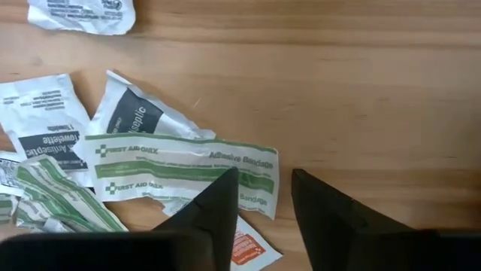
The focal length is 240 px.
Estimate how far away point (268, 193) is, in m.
0.11
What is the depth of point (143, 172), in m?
0.12
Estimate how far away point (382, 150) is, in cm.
9.7
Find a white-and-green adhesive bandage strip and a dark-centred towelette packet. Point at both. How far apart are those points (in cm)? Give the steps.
White-and-green adhesive bandage strip: at (179, 168), depth ~ 11.6 cm
Dark-centred towelette packet: at (135, 113), depth ~ 10.8 cm
Difference in the image plane ~ 3.1 cm
Depth difference = 11.6 - 10.8 = 0.8 cm
Total distance = sqrt(difference in the image plane**2 + depth difference**2) = sqrt(3.1**2 + 0.8**2) = 3.2 cm
